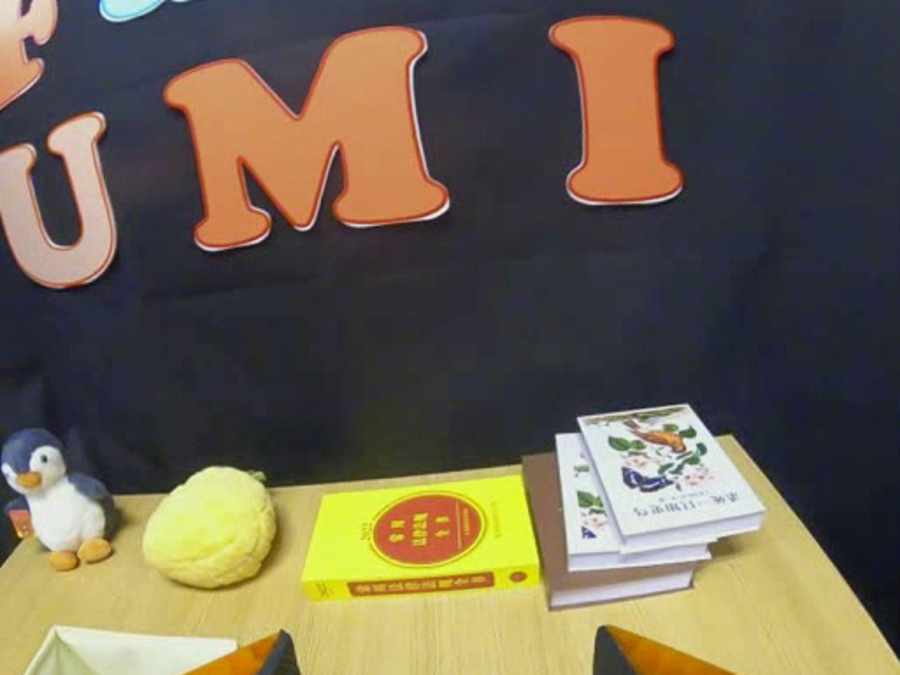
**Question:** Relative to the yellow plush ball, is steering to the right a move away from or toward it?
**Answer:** Away from.

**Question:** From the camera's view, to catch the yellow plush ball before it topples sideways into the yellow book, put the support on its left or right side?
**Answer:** Right.

